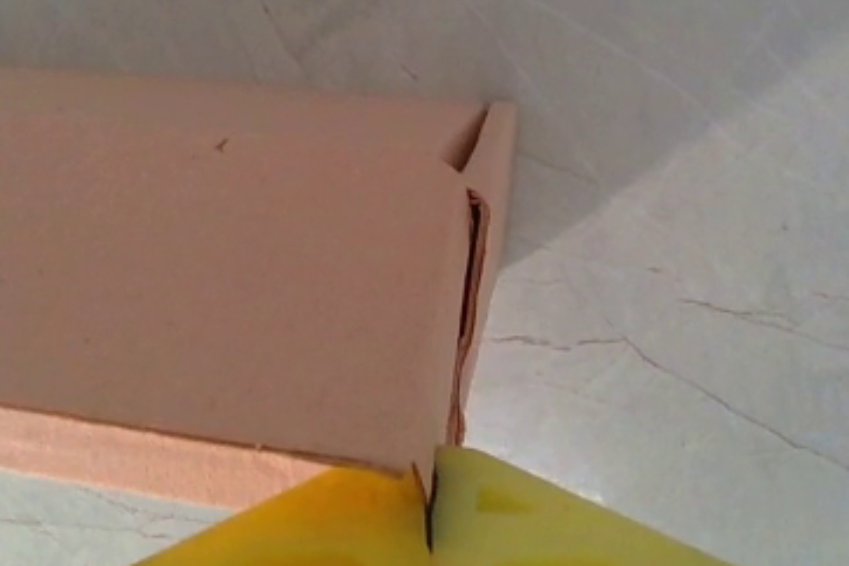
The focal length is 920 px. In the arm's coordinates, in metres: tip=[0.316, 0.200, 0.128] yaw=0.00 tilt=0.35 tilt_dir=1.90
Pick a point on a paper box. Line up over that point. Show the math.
Paper box: at (148, 285)
Where the gripper would land: (485, 246)
Error right in the picture ≈ -0.027 m
Error up in the picture ≈ 0.023 m (measured parallel to the ground, though from here the point appears below the landing spot)
Picture right, in the arm's axes = (cos(yaw), sin(yaw)) = (cos(0.00), sin(0.00)) = (1.000, 0.000)
Picture up, in the arm's axes = (-sin(yaw), cos(yaw)) = (0.000, 1.000)
Move = error right · picture right + error up · picture up = -0.027 · (1.000, 0.000) + 0.023 · (0.000, 1.000) = (-0.027, 0.023) m
New position = tip + move = (0.316, 0.200) + (-0.027, 0.023) = (0.289, 0.223) m
Distance to move = √((-0.027)² + 0.023²) = 0.035 m
Lined up before moving (within 0.02 m)? 0.035 ≥ 0.02, so no
